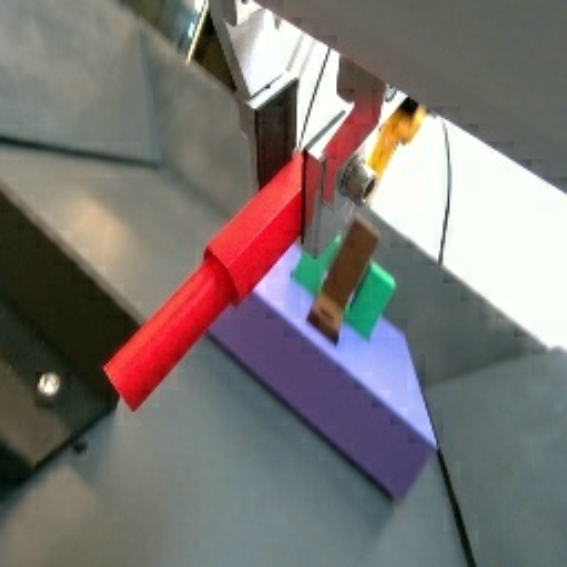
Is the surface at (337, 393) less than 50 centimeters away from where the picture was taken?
Yes.

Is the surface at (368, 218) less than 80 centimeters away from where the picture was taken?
Yes.

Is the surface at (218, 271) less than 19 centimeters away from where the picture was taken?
Yes.

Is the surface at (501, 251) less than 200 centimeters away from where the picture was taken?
Yes.

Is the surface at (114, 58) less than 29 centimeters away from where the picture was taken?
No.

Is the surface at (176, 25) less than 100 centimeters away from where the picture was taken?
No.

